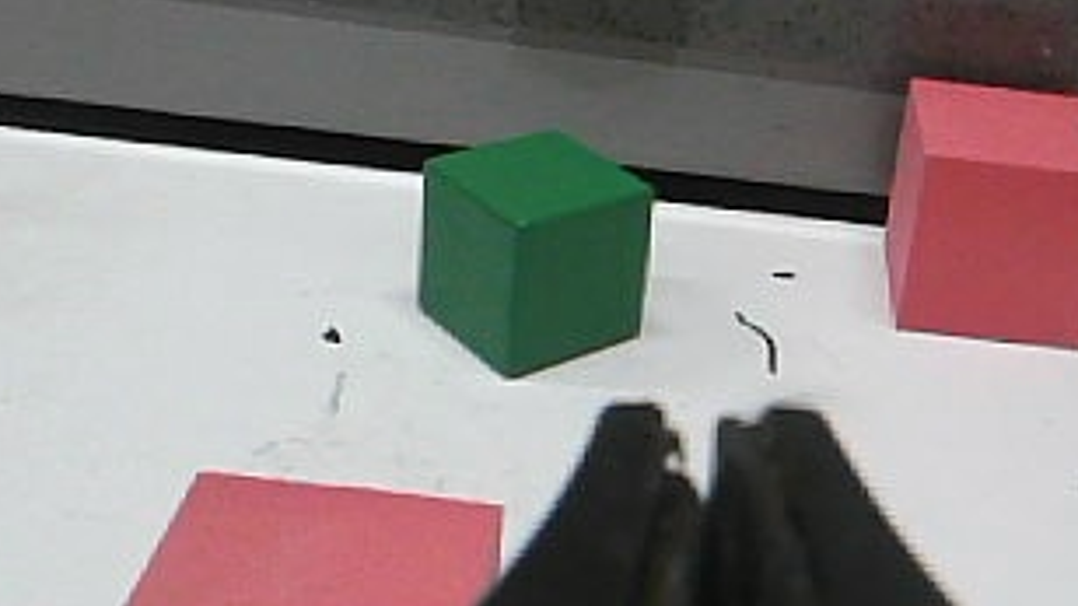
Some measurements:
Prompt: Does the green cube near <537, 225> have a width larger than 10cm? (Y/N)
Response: N

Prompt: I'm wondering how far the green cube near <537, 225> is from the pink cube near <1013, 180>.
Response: 14.2cm

